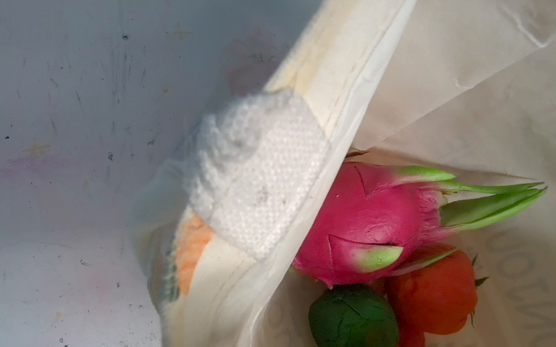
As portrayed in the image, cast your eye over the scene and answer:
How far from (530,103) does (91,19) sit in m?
0.40

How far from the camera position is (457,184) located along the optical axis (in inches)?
7.62

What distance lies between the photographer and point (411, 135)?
0.21 m

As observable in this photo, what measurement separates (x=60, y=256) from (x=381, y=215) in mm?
272

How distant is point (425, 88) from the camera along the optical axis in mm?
170

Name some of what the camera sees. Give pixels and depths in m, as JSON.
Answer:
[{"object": "pink dragon fruit", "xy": [360, 220], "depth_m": 0.177}]

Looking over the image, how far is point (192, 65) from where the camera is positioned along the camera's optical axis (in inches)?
14.25

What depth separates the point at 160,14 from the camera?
37.3 cm

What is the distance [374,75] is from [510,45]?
8.2 centimetres

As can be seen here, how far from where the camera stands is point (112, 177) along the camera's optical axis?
0.947ft

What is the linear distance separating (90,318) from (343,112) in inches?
10.88

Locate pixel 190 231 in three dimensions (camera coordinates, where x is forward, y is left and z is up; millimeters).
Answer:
(62, 19, -12)

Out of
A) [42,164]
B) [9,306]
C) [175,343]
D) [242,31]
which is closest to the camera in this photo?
[175,343]

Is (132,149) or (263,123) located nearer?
(263,123)

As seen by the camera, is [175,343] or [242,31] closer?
[175,343]

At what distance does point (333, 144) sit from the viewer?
82 millimetres

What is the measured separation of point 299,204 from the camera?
0.08 meters

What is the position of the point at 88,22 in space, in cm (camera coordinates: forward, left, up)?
(34.2, 20.8, 15.1)
